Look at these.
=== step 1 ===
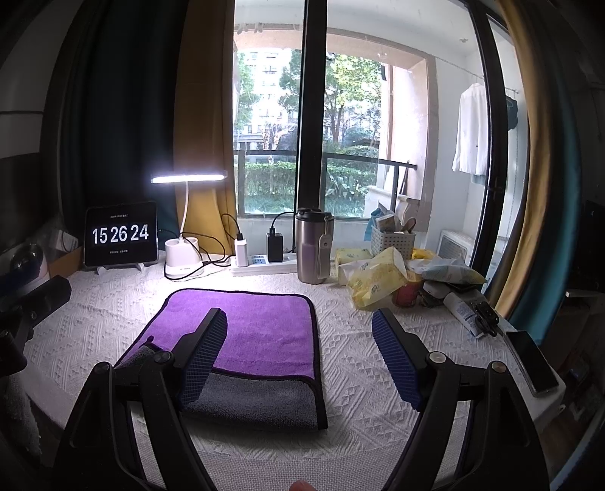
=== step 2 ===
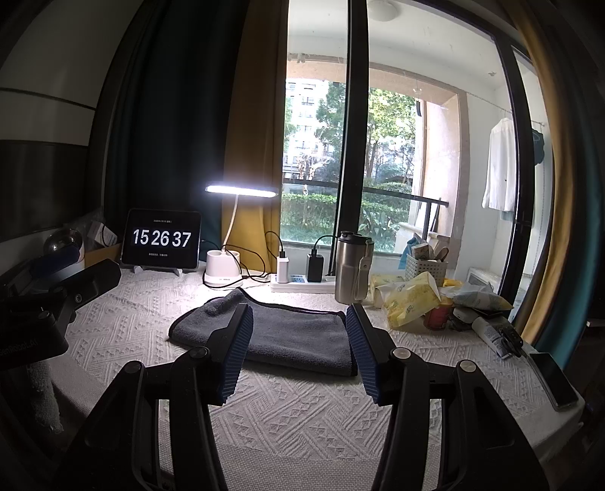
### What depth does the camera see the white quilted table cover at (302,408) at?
That's 23.3 centimeters.

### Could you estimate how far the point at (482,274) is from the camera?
That's 180.9 centimeters.

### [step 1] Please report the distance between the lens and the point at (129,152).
Approximately 49.7 centimeters.

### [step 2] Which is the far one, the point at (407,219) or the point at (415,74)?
The more distant is the point at (407,219).

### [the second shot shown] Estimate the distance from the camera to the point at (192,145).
59.2 centimeters.

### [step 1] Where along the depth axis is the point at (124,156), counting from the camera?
That's 49.7 centimeters.

